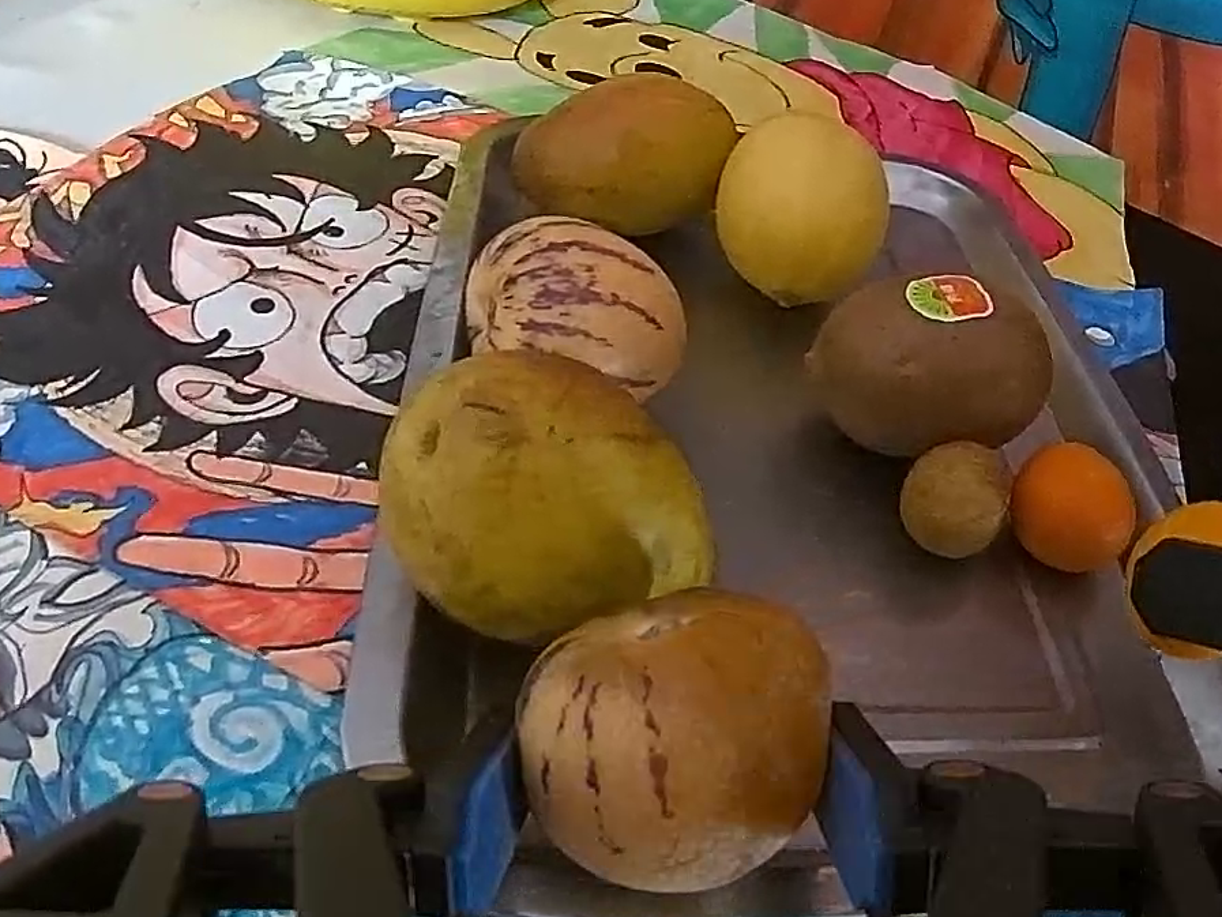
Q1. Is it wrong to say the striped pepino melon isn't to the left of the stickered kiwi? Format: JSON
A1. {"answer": "yes"}

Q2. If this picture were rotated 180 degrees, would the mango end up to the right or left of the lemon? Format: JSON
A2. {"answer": "right"}

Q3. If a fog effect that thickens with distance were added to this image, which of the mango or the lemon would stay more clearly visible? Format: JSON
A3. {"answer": "the mango"}

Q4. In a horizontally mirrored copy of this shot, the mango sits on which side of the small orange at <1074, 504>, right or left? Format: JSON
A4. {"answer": "right"}

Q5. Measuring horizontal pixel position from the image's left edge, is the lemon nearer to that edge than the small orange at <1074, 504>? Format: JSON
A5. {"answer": "yes"}

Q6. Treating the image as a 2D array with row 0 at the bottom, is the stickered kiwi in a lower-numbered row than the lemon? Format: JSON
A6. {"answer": "yes"}

